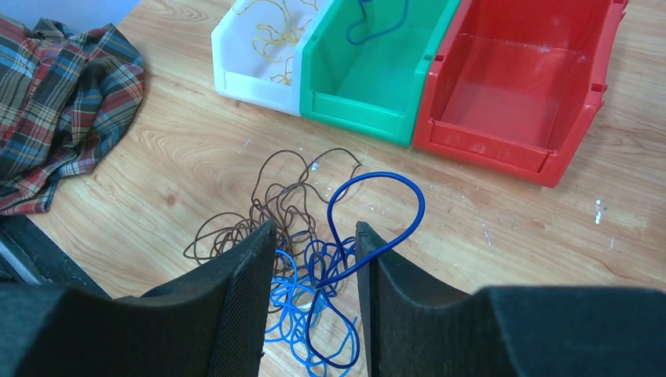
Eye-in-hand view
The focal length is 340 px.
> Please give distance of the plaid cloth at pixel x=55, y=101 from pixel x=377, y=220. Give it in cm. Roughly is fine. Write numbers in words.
Forty-one centimetres
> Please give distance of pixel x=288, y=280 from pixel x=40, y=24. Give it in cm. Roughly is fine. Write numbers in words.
Fifty-four centimetres
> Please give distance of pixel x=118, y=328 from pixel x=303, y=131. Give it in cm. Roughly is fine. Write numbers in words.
Thirty-five centimetres
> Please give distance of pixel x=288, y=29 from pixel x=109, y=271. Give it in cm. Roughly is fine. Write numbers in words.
Thirty-six centimetres
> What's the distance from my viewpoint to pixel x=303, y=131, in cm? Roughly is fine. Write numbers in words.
Thirty-eight centimetres
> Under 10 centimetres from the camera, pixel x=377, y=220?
No
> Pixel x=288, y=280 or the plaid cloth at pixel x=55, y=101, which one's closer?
Pixel x=288, y=280
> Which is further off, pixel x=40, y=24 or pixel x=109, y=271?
Pixel x=40, y=24
